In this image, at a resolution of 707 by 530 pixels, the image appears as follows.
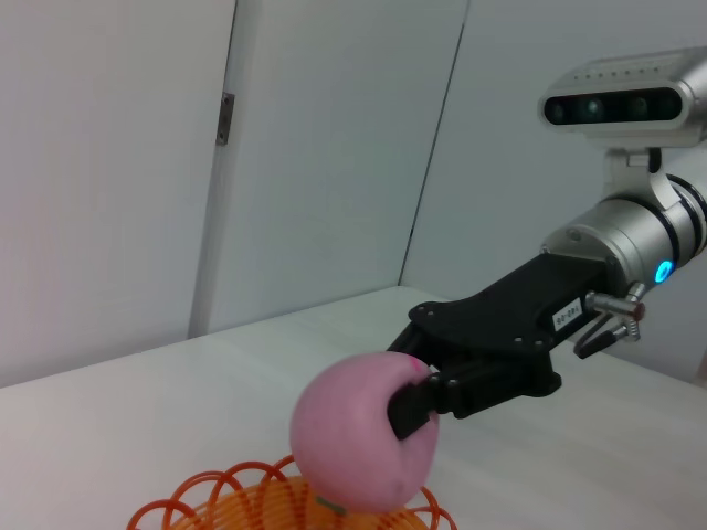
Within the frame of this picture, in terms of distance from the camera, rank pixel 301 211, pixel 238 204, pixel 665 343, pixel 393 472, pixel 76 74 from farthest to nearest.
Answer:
pixel 665 343 → pixel 301 211 → pixel 238 204 → pixel 76 74 → pixel 393 472

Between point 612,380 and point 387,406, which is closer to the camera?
point 387,406

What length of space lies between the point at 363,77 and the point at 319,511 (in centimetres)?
48.4

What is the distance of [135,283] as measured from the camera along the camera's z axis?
1.770ft

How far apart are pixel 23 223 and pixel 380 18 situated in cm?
42.6

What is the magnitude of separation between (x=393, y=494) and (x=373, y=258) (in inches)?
22.79

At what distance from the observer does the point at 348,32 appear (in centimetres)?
66.6

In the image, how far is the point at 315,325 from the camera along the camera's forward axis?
0.709m

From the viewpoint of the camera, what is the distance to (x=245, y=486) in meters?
0.405

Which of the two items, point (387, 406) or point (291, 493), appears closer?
point (387, 406)

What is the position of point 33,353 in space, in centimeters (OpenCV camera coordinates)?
(-22.2, 6.1, 48.3)

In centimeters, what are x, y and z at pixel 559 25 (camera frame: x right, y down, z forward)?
(25.4, -28.9, 80.8)

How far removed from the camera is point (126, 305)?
0.539 m

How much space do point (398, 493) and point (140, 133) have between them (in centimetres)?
33.7

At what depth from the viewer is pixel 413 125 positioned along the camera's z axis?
84.0cm

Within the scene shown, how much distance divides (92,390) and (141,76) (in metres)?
0.227

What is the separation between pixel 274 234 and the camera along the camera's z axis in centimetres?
66.5

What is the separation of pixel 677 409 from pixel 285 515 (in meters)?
0.495

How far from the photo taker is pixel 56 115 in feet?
1.452

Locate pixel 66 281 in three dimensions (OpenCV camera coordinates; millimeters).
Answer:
(-200, 9, 487)

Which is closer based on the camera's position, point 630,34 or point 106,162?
point 106,162

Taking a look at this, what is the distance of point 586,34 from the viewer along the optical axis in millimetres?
794

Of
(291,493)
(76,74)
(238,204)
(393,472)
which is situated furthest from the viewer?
(238,204)
